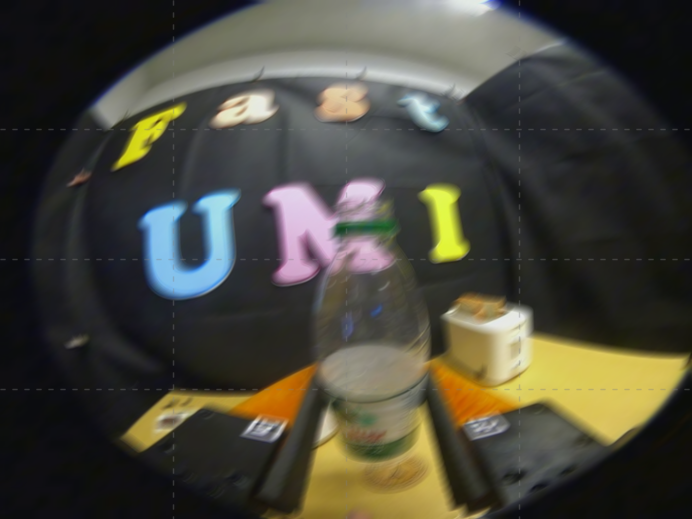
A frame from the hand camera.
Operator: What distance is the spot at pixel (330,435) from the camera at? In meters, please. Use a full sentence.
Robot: The depth of the spot at pixel (330,435) is 0.288 m.
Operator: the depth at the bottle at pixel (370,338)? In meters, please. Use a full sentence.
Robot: The image puts the bottle at pixel (370,338) at a depth of 0.098 m.
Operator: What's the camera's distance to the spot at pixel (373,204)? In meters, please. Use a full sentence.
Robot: The camera is separated from the spot at pixel (373,204) by 0.107 m.
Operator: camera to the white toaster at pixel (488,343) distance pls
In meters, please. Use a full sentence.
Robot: The range from the camera to the white toaster at pixel (488,343) is 0.352 m.
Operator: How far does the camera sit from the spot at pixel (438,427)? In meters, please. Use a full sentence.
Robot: The distance from the camera to the spot at pixel (438,427) is 0.069 m.
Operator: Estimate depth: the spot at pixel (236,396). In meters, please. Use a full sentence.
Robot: The spot at pixel (236,396) is at a depth of 0.500 m.
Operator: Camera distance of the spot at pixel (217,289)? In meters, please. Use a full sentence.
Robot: The distance from the camera to the spot at pixel (217,289) is 0.556 m.
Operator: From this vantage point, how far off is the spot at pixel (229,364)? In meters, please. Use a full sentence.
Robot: The range from the camera to the spot at pixel (229,364) is 0.537 m.
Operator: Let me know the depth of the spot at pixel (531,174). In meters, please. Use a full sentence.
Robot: The spot at pixel (531,174) appears at a camera distance of 0.716 m.
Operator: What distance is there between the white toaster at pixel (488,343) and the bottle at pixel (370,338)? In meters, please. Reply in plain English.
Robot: Straight-line distance, the white toaster at pixel (488,343) to the bottle at pixel (370,338): 0.382 m.
